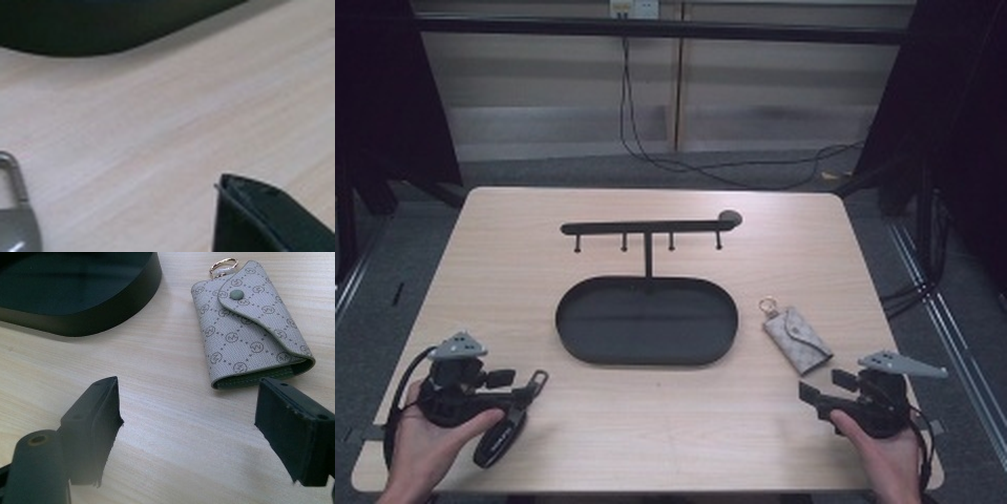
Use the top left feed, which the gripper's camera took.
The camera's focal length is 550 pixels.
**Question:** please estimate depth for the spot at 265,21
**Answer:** 25.9cm

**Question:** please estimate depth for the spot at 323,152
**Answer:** 22.8cm

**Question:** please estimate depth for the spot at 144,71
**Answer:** 21.5cm

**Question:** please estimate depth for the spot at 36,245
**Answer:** 14.9cm

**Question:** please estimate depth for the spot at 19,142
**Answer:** 17.5cm

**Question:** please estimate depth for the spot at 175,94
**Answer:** 21.4cm

